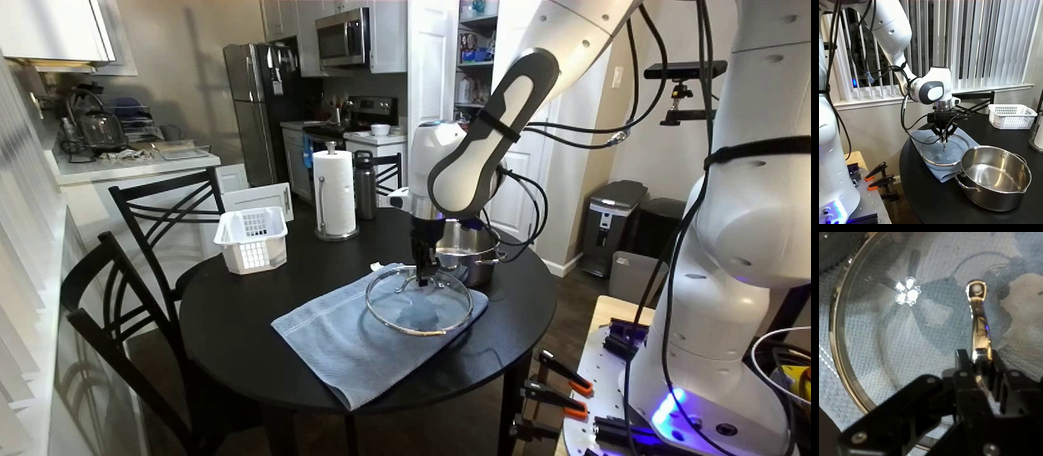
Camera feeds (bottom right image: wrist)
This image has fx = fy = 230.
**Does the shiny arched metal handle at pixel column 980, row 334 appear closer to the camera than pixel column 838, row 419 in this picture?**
Yes.

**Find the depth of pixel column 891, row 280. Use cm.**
24 cm.

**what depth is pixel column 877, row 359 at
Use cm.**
28 cm.

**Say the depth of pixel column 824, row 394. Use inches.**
12 in.

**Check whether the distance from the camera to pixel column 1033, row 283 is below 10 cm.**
No.

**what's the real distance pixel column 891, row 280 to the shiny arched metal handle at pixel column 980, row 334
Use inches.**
5 in.

